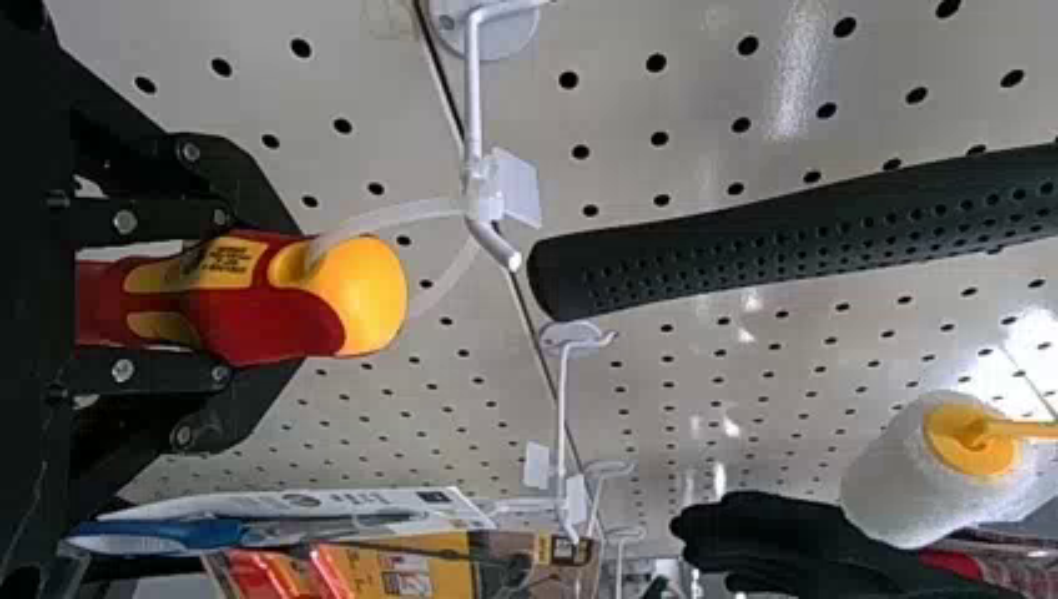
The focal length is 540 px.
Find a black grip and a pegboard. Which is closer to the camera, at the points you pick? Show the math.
Black grip: pixel (966, 205), depth ≈ 11.0 cm
Pegboard: pixel (684, 106), depth ≈ 18.8 cm
Compare the depths: 11.0 < 18.8
Answer: black grip
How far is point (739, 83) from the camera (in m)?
0.18
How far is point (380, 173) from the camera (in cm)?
21.1
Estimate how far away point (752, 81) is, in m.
0.18
